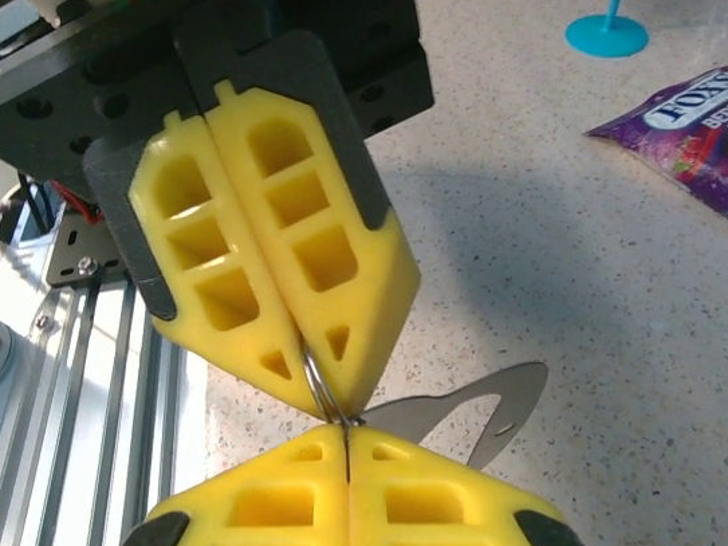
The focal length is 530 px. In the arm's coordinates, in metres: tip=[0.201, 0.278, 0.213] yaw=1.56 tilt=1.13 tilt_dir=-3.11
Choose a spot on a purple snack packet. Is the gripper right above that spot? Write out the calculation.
Purple snack packet: at (703, 130)
Where the gripper would land: below the image
Gap right in the image ~ 0.240 m
Gap up in the image ~ 0.271 m
Image right, in the arm's axes = (cos(yaw), sin(yaw)) = (cos(1.56), sin(1.56)) = (0.011, 1.000)
Image up, in the arm's axes = (-sin(yaw), cos(yaw)) = (-1.000, 0.011)
Move = gap right * image right + gap up * image up = 0.240 * (0.011, 1.000) + 0.271 * (-1.000, 0.011) = (-0.268, 0.243) m
New position = tip + move = (0.201, 0.278) + (-0.268, 0.243) = (-0.067, 0.521) m
Distance to move = sqrt((-0.268)**2 + 0.243**2) = 0.362 m
Lined up (within 0.02 m)? 0.362 >= 0.02, so no
